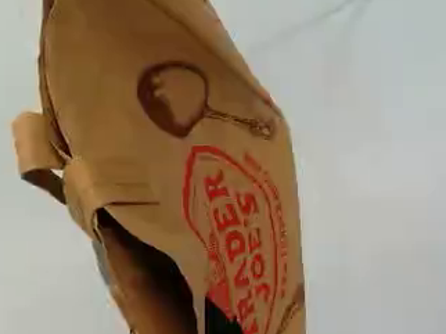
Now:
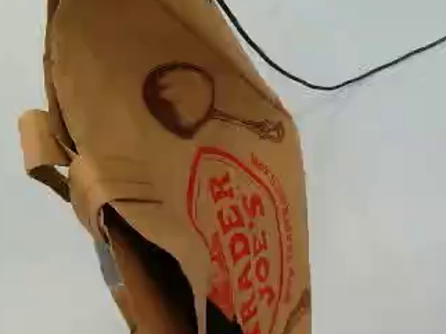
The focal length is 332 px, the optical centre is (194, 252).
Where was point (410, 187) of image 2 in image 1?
[441, 127]
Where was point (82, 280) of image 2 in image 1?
[25, 254]
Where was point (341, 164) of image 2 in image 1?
[355, 96]
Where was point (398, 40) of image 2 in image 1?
out of view
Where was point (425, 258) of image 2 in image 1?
out of view
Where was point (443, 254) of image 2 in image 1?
out of view
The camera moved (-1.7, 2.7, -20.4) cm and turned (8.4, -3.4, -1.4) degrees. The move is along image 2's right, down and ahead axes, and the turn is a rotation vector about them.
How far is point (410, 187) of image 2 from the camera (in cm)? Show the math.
Same point in image 1: (441, 127)
Lens distortion: small
Corrected for the turn = (441, 127) rotated by (-8.4, 3.4, 1.4) degrees = (464, 182)
Disparity in x = 464 - 410 = 54 px
Pixels from centre = 464 - 194 = 270 px
Depth = (focal length * move right - pixels from centre * move ahead) / disparity = (332 * (-1.7) - 270 * (-20.4)) / 54 = (-564.4 - (-5508)) / 54 = 4943.6 / 54 = 91.5 cm
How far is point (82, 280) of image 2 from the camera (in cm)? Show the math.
Same point in image 1: (25, 254)
Lens distortion: small
Corrected for the turn = (25, 254) rotated by (-8.4, 3.4, 1.4) degrees = (47, 298)
Disparity in x = 47 - 82 = -35 px
Pixels from centre = 47 - 194 = -147 px
Depth = (focal length * move right - pixels from centre * move ahead) / disparity = (332 * (-1.7) - (-147) * (-20.4)) / (-35) = (-564.4 - 2998.8) / (-35) = -3563.2 / (-35) = 101.8 cm
